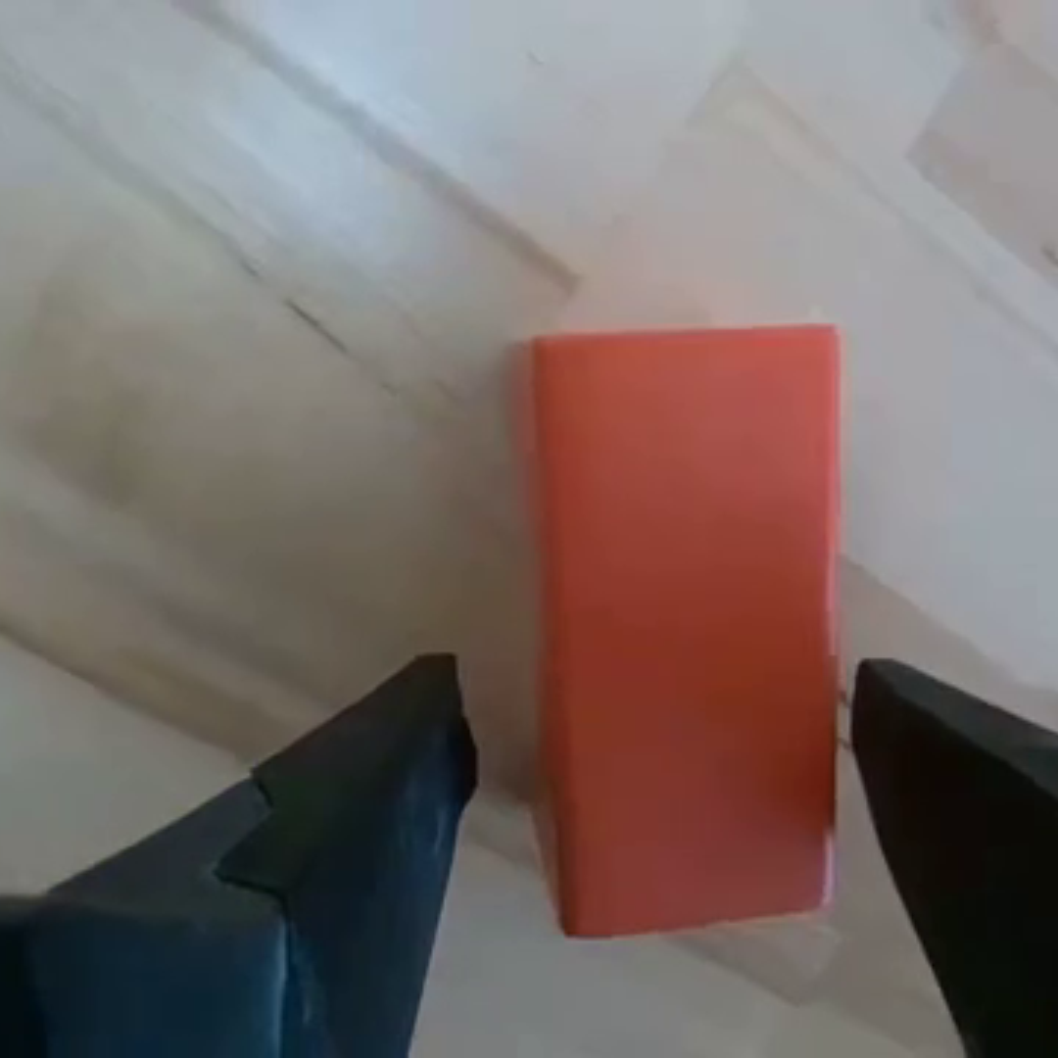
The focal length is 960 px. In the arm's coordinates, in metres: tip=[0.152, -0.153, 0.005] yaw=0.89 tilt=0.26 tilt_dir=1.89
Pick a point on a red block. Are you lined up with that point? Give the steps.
Red block: at (689, 621)
Spot straight below the gripper: (675, 692)
Gap right in the image ≈ -0.002 m
Gap up in the image ≈ 0.011 m
Image right, in the arm's axes = (cos(yaw), sin(yaw)) = (cos(0.89), sin(0.89)) = (0.629, 0.777)
Image up, in the arm's axes = (-sin(yaw), cos(yaw)) = (-0.777, 0.629)
Move = gap right · image right + gap up · image up = -0.002 · (0.629, 0.777) + 0.011 · (-0.777, 0.629) = (-0.010, 0.005) m
Goal = tip + move = (0.152, -0.153) + (-0.010, 0.005) = (0.142, -0.148) m
Length of the move = √((-0.010)² + 0.005²) = 0.011 m
Lined up (within 0.02 m)? 0.011 < 0.02, so yes
